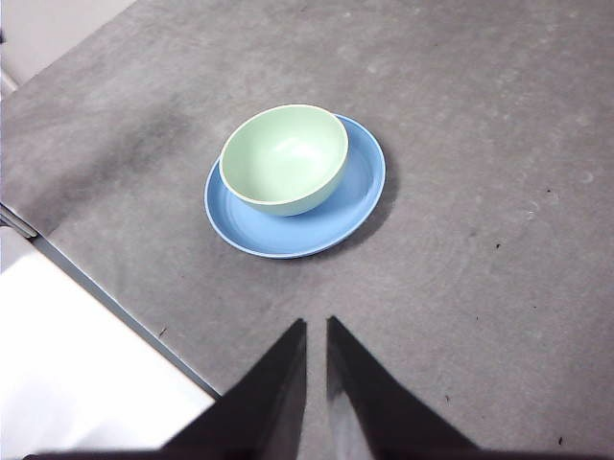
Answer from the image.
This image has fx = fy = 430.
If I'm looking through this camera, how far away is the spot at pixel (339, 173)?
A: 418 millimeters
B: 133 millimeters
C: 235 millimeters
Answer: A
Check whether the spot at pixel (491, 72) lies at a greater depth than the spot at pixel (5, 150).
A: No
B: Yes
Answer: A
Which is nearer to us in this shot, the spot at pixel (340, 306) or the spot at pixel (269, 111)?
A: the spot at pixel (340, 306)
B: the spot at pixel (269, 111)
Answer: A
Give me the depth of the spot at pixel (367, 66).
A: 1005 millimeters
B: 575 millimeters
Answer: B
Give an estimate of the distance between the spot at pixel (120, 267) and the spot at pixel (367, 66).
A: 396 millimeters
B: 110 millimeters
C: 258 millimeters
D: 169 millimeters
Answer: A
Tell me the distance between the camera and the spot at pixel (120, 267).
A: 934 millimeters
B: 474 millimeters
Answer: B
